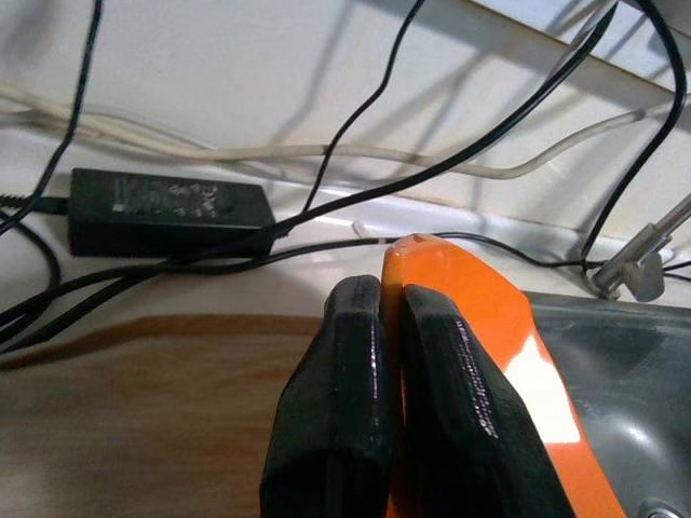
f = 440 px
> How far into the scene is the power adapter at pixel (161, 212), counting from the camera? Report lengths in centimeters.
Roughly 28.5 centimeters from the viewpoint.
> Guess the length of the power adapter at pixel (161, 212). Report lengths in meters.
That's around 0.129 meters.
